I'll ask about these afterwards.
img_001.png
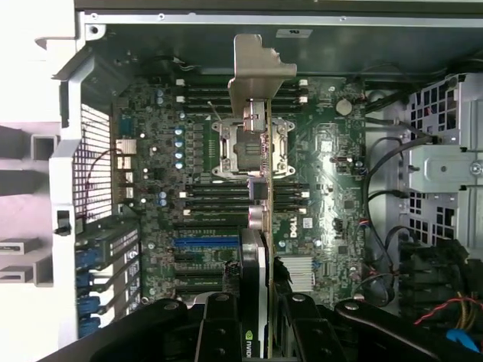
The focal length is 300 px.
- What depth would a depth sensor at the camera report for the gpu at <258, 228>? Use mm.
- The z-distance from the camera to the gpu at <258, 228> is 153 mm.
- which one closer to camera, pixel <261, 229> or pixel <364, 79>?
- Of pixel <261, 229> and pixel <364, 79>, the shallower in depth is pixel <261, 229>.
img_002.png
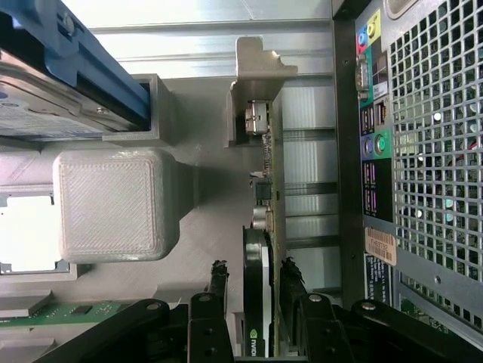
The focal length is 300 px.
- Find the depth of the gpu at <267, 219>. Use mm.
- Measured from the camera, the gpu at <267, 219> is 142 mm away.
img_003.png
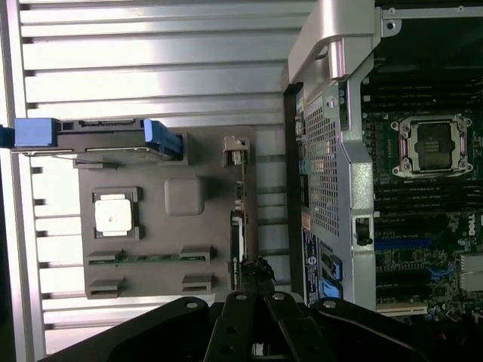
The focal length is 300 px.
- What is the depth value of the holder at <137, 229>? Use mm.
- The holder at <137, 229> is at a depth of 353 mm.
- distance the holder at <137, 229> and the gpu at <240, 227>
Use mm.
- Measured in 3D, the distance from the holder at <137, 229> to the gpu at <240, 227> is 135 mm.
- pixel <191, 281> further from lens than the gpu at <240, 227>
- yep
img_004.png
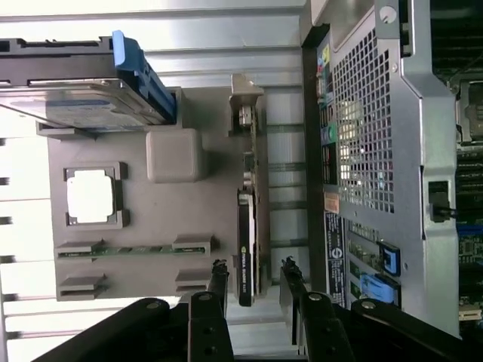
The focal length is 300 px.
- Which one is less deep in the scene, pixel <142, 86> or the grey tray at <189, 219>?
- Comparing pixel <142, 86> with the grey tray at <189, 219>, the nearer to the camera is pixel <142, 86>.
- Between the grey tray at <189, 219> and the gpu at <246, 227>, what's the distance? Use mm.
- The distance from the grey tray at <189, 219> to the gpu at <246, 227> is 90 mm.
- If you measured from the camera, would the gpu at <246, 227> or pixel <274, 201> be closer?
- Measured from the camera, the closer of the gpu at <246, 227> and pixel <274, 201> is the gpu at <246, 227>.
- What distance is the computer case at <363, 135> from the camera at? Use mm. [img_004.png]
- The range from the camera to the computer case at <363, 135> is 202 mm.
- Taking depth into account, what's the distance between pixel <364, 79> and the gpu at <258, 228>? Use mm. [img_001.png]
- The real-world distance between pixel <364, 79> and the gpu at <258, 228> is approximately 312 mm.
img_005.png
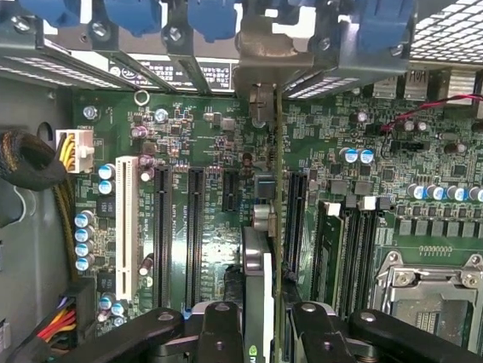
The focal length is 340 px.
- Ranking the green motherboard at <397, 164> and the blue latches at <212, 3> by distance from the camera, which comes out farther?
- Ranking the green motherboard at <397, 164> and the blue latches at <212, 3> by depth, the farther comes out as the green motherboard.
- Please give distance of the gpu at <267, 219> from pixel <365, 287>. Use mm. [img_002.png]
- The Euclidean distance from the gpu at <267, 219> to pixel <365, 287> measures 115 mm.
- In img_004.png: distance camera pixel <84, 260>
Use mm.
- Along the camera's viewing axis, pixel <84, 260> is 268 mm out.
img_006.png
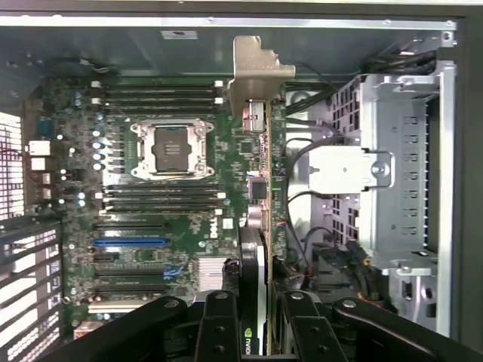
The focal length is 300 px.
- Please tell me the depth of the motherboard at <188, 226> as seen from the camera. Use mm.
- In camera coordinates, the motherboard at <188, 226> has a depth of 378 mm.
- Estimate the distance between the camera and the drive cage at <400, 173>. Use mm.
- The distance between the lens and the drive cage at <400, 173> is 304 mm.
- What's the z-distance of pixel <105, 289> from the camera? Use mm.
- The distance from the camera to pixel <105, 289> is 376 mm.
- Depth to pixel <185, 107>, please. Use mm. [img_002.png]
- In camera coordinates, pixel <185, 107> has a depth of 210 mm.
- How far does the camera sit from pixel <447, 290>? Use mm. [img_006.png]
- The camera sees pixel <447, 290> at a depth of 241 mm.
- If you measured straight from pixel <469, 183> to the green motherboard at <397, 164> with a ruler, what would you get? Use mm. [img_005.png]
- The actual distance between pixel <469, 183> and the green motherboard at <397, 164> is close to 50 mm.
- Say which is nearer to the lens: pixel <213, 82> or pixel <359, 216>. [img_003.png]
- Of pixel <213, 82> and pixel <359, 216>, the shallower in depth is pixel <359, 216>.
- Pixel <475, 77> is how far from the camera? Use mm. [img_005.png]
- Pixel <475, 77> sits 175 mm from the camera.
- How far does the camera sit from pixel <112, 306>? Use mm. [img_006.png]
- The scene depth at pixel <112, 306> is 368 mm.
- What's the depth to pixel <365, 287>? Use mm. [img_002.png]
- The camera is separated from pixel <365, 287> by 208 mm.
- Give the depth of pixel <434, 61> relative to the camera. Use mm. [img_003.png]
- Pixel <434, 61> appears at a camera distance of 333 mm.
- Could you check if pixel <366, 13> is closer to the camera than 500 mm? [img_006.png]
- yep
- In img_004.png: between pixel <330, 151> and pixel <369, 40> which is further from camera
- Ranking pixel <330, 151> and pixel <369, 40> by depth, the farther comes out as pixel <330, 151>.
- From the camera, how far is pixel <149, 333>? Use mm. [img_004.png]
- Pixel <149, 333> has a depth from the camera of 91 mm.
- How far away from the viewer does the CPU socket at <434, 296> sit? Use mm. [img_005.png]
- The depth of the CPU socket at <434, 296> is 220 mm.
